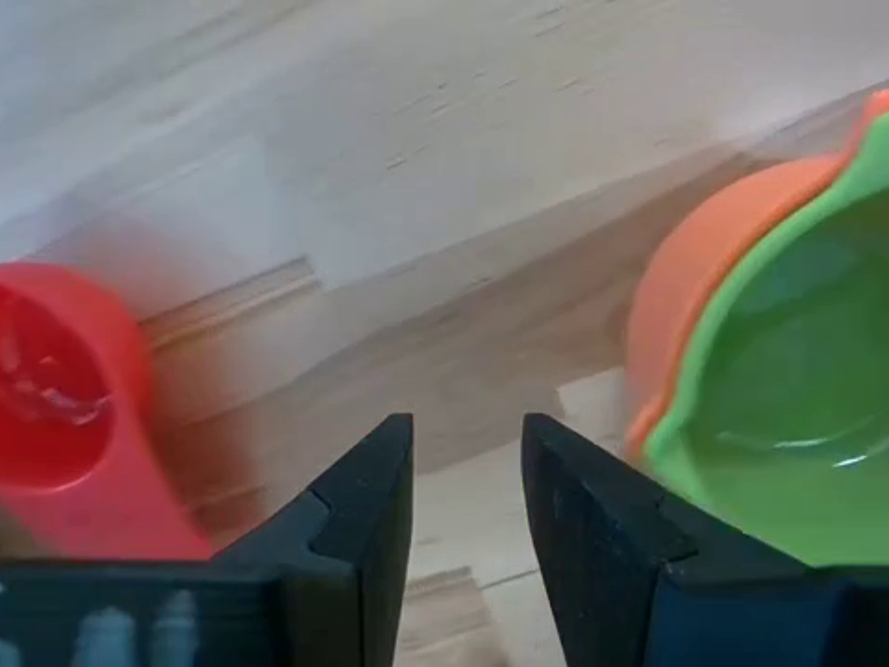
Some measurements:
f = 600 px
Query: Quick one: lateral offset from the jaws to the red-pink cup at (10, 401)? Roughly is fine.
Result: left by 0.12 m
